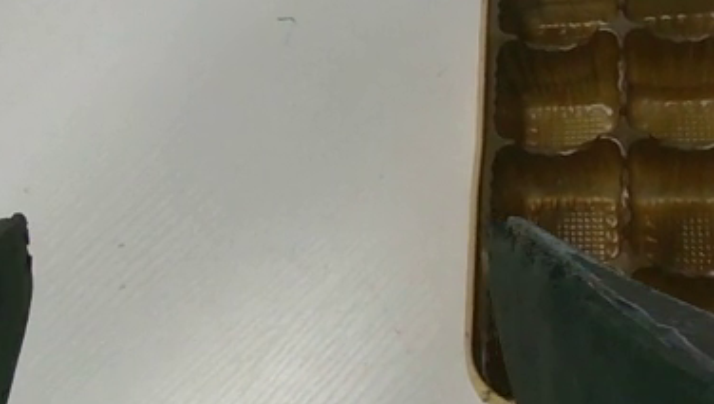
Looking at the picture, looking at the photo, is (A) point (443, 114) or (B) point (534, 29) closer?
(B) point (534, 29)

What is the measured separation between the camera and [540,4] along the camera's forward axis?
1.065 ft

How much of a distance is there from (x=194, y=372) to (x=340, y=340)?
65 mm

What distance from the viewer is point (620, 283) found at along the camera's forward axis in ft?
0.370

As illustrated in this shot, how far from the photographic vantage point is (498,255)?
0.147 m

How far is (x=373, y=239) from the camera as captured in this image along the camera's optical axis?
0.348m

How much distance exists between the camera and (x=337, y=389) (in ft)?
1.076

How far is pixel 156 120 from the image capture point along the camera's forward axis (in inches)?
15.80

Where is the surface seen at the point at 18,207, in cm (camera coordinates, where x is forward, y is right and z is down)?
(40.4, -17.3, 0.3)

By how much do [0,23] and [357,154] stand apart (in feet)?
0.806

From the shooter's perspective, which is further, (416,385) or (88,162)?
(88,162)

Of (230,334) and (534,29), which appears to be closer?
(534,29)

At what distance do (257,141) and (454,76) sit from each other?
0.310 feet

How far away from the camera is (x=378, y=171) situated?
359mm

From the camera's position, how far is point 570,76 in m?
0.316

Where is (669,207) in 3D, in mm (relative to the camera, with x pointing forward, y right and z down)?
(308, 110, 1)

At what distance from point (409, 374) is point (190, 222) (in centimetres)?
12.2

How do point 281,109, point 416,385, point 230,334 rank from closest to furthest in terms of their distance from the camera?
point 416,385
point 230,334
point 281,109

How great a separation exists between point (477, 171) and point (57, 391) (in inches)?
8.30

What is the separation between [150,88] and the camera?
41.0 cm

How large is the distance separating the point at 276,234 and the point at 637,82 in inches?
6.20

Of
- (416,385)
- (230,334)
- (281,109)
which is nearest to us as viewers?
(416,385)

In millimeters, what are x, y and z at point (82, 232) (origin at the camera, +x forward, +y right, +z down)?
(387, -133, 15)
